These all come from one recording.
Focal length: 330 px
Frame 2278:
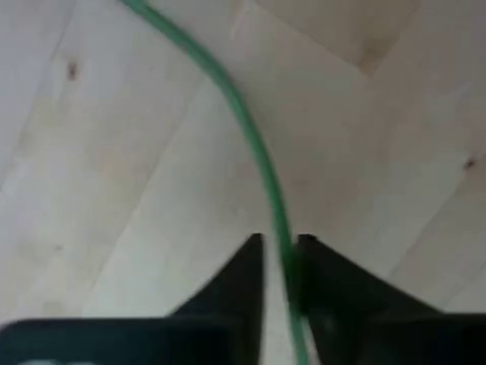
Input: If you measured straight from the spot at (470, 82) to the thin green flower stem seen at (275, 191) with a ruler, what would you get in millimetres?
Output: 70
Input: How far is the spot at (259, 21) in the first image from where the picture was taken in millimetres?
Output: 100
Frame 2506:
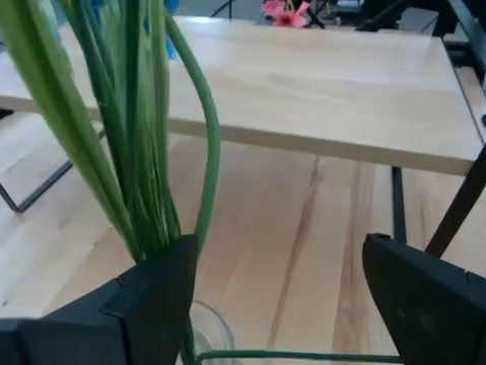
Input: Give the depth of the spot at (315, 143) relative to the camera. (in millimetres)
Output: 197
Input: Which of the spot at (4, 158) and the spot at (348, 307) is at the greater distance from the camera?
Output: spot at (4, 158)
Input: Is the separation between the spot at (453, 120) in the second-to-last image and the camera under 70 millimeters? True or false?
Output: false
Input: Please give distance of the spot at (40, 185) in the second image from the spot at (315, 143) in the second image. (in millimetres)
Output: 349
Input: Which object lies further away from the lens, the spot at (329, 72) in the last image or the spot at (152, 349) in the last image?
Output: spot at (329, 72) in the last image
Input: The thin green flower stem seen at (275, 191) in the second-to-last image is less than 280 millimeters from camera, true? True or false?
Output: true
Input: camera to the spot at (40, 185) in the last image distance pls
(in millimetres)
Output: 393
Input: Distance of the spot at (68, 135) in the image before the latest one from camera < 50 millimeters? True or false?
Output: false
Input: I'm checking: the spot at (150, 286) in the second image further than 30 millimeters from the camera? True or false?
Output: true
